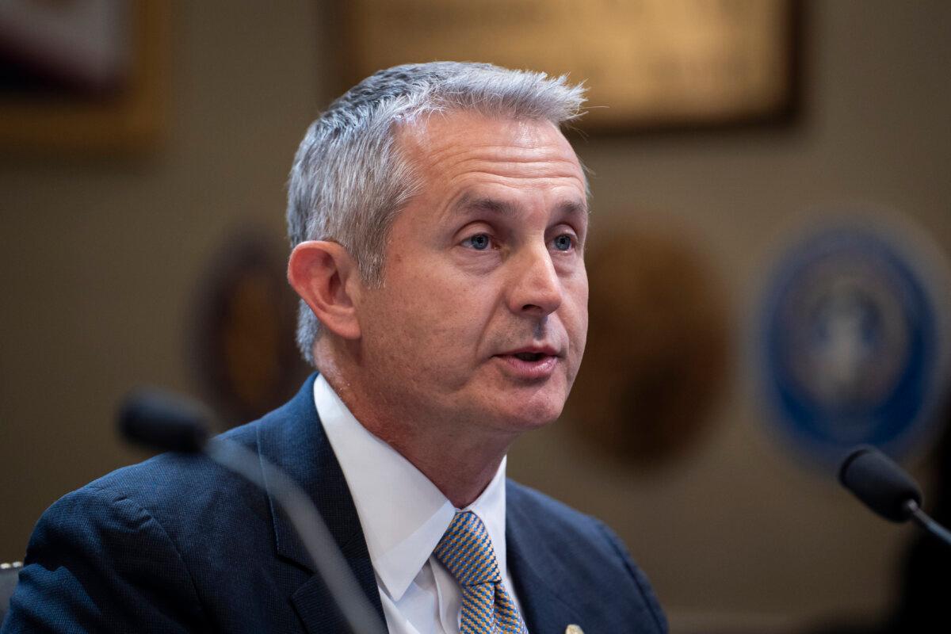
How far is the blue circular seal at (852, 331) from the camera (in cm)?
420.8
